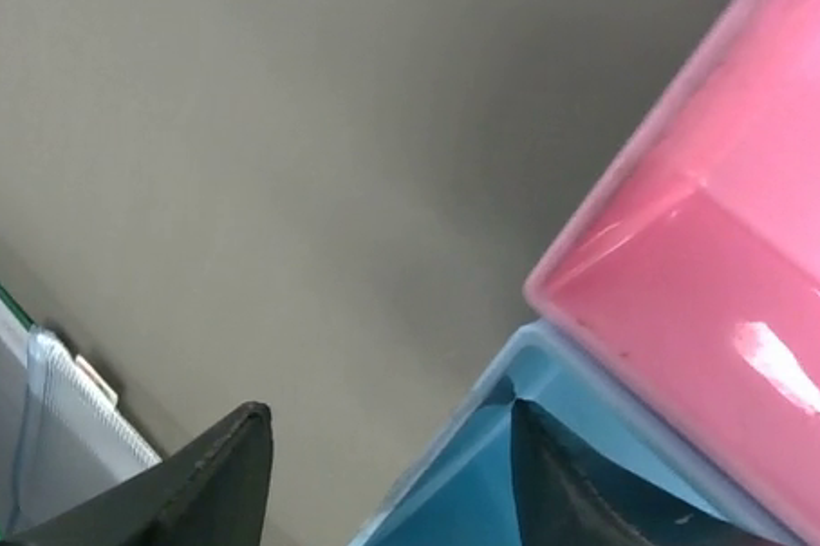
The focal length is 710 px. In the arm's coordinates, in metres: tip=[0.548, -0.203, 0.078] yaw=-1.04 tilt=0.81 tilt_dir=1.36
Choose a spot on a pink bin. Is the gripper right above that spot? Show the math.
Pink bin: at (754, 266)
Spot straight below the gripper: (503, 348)
Error right in the picture ≈ 0.058 m
Error up in the picture ≈ 0.034 m
Picture right, in the arm's axes = (cos(yaw), sin(yaw)) = (cos(-1.04), sin(-1.04)) = (0.506, -0.862)
Picture up, in the arm's axes = (-sin(yaw), cos(yaw)) = (0.862, 0.506)
Move = error right × picture right + error up × picture up = 0.058 × (0.506, -0.862) + 0.034 × (0.862, 0.506) = (0.059, -0.033) m
New position = tip + move = (0.548, -0.203) + (0.059, -0.033) = (0.607, -0.236) m
Length of the move = √(0.059² + (-0.033)²) = 0.068 m
Lined up (within 0.02 m)? 0.068 ≥ 0.02, so no
